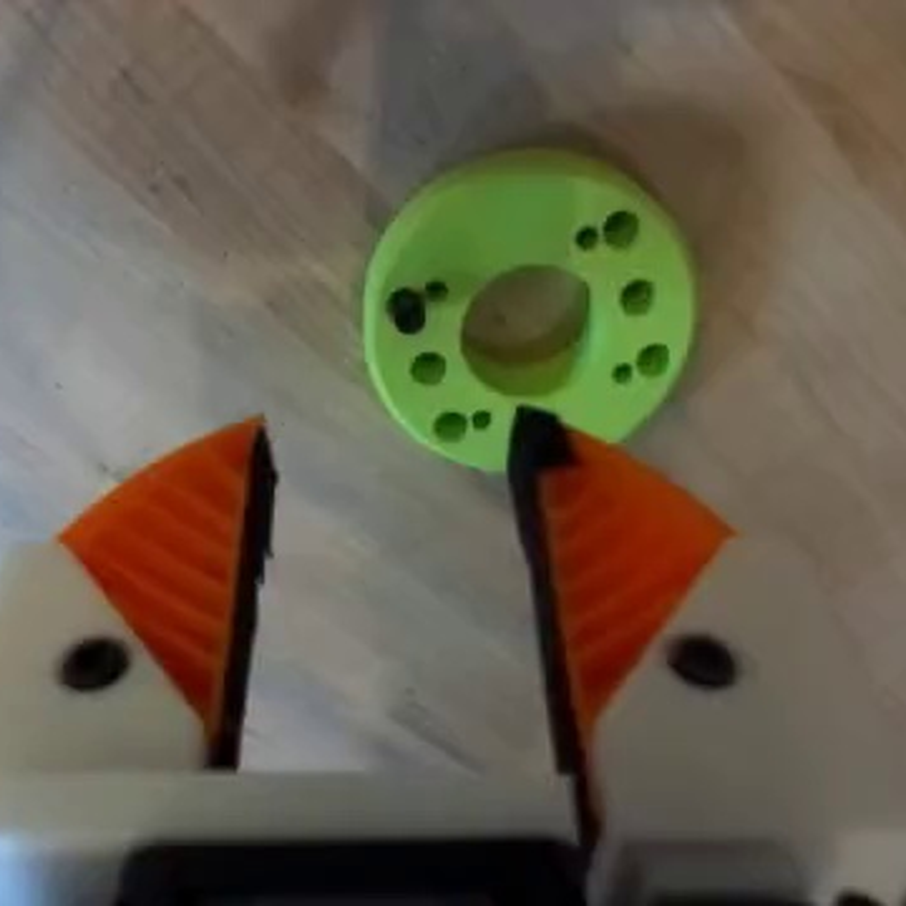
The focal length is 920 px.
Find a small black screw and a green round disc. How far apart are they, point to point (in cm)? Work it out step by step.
Small black screw: pixel (94, 668), depth ≈ 14.7 cm
Green round disc: pixel (534, 210), depth ≈ 22.8 cm
Offset in the image plane ≈ 12.6 cm
Depth offset = 22.8 − 14.7 = 8.1 cm
Straight-line distance = √(offset in the image plane² + depth offset²) = √(12.6² + 8.1²) = 15.0 cm
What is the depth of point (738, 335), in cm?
26.6
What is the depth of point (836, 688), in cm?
13.7
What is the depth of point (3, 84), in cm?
23.0
